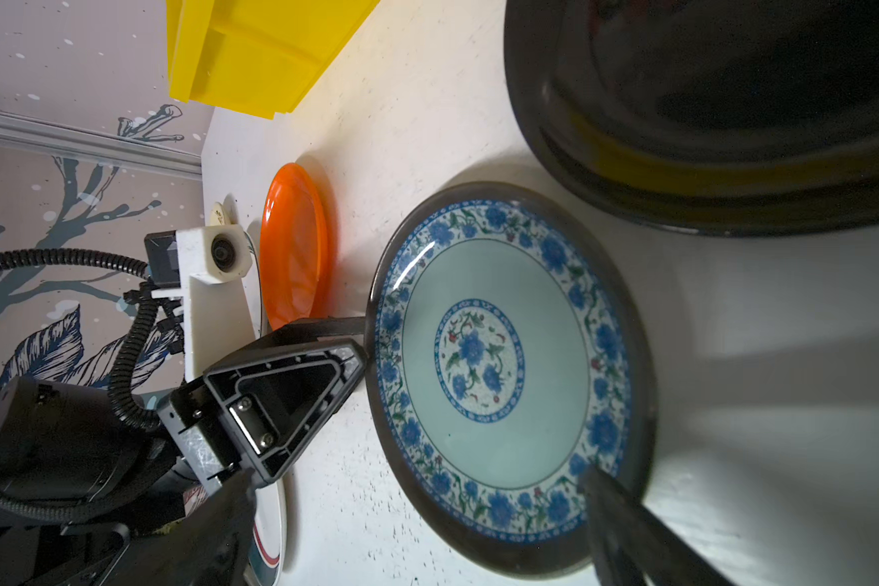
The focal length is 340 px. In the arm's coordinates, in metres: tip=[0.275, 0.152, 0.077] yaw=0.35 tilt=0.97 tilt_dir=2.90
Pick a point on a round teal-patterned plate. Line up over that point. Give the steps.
Round teal-patterned plate: at (511, 371)
Spot straight below the gripper: (544, 434)
Gap right in the image ≈ -0.015 m
Gap up in the image ≈ 0.021 m
Image right, in the arm's axes = (cos(yaw), sin(yaw)) = (cos(0.35), sin(0.35)) = (0.939, 0.343)
Image up, in the arm's axes = (-sin(yaw), cos(yaw)) = (-0.343, 0.939)
Move = gap right × image right + gap up × image up = -0.015 × (0.939, 0.343) + 0.021 × (-0.343, 0.939) = (-0.021, 0.015) m
Goal = tip + move = (0.275, 0.152) + (-0.021, 0.015) = (0.254, 0.167) m
Length of the move = √((-0.021)² + 0.015²) = 0.026 m
Lined up before the move (within 0.02 m)? 0.026 ≥ 0.02, so no
